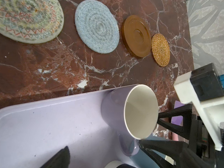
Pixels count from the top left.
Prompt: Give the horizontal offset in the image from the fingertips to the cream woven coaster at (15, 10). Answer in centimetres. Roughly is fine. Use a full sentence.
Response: The sideways correction needed to align the end effector with the cream woven coaster at (15, 10) is 16 cm left.

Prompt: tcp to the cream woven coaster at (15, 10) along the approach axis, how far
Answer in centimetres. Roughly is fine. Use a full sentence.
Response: The forward distance from the fingertips along the gripper's axis to the cream woven coaster at (15, 10) is 14 cm.

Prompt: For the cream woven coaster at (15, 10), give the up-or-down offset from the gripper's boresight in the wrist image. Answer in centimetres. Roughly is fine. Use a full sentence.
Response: In the gripper's frame, the cream woven coaster at (15, 10)'s up/down displacement from the approach line is 10 cm up.

